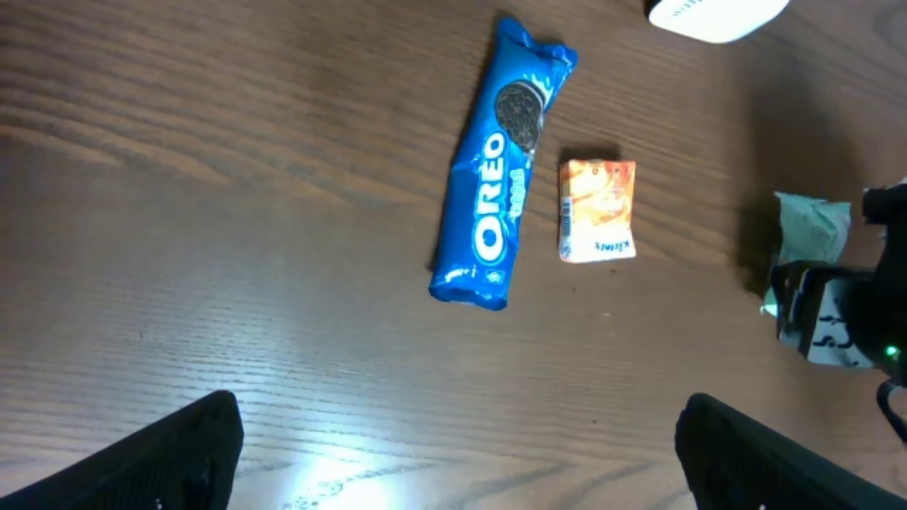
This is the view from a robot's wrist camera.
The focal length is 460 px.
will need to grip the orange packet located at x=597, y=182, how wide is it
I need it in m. Just about 0.052m.
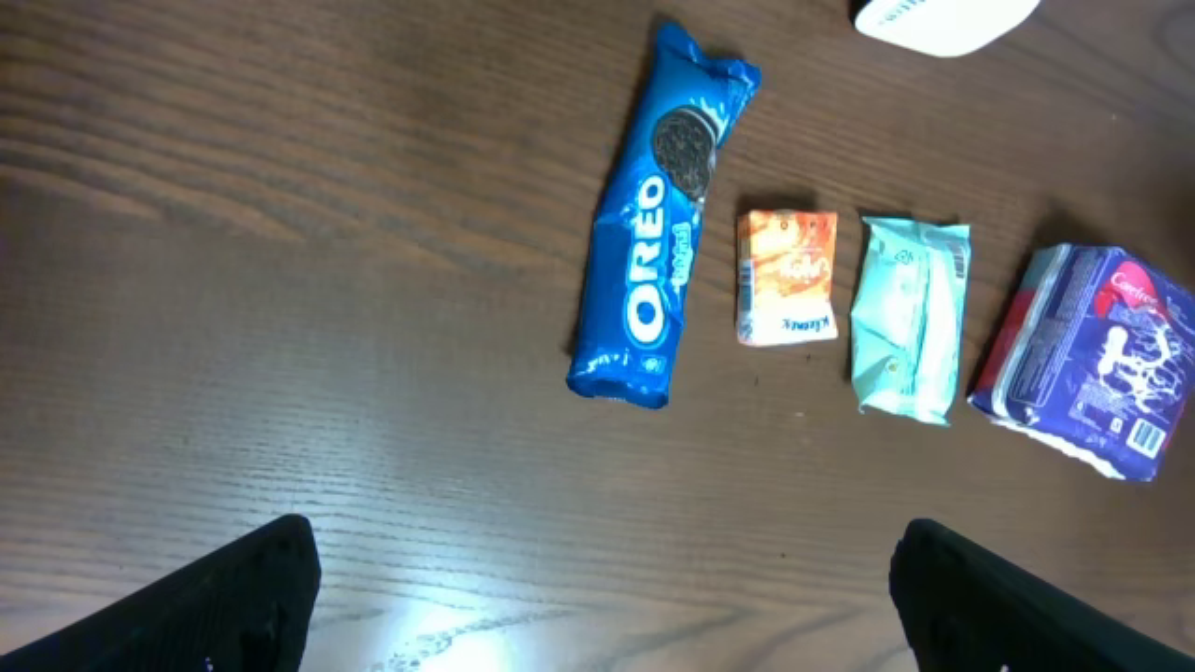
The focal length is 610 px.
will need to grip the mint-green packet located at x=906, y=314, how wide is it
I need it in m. Just about 0.065m.
